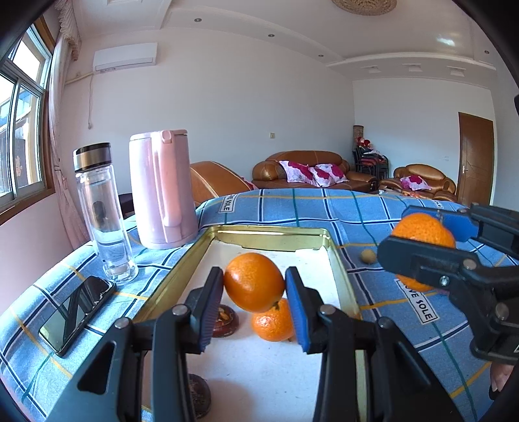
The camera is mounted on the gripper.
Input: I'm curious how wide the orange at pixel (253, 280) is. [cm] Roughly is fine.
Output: 3
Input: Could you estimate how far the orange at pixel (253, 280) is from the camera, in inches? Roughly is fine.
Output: 4
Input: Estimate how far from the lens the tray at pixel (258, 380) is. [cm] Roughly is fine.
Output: 13
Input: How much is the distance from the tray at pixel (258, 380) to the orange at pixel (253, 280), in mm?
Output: 102
